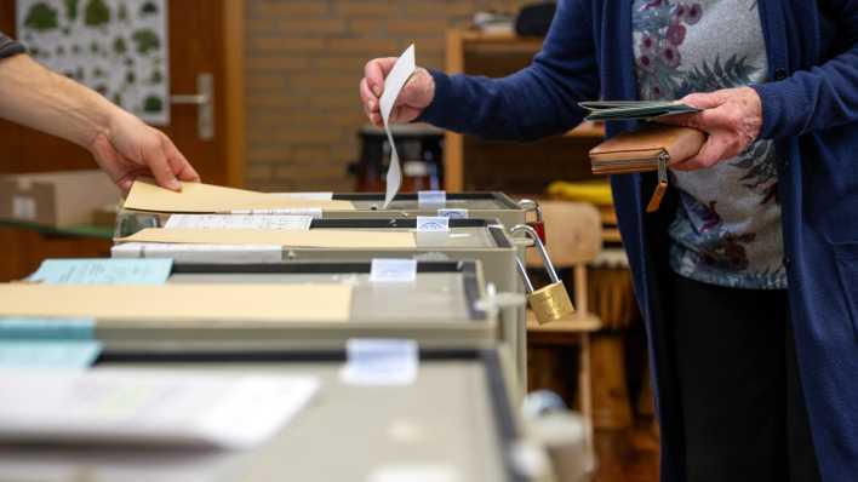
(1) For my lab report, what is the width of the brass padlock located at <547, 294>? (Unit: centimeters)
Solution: 4 cm
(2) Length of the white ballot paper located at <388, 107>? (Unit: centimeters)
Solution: 20 cm
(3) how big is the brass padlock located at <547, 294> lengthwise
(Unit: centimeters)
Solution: 11 cm
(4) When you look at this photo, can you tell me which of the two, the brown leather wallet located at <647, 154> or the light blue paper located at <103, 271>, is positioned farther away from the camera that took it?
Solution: the brown leather wallet
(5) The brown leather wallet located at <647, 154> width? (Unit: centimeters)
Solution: 10 cm
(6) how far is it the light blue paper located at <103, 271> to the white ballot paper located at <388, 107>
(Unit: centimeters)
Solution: 50 cm
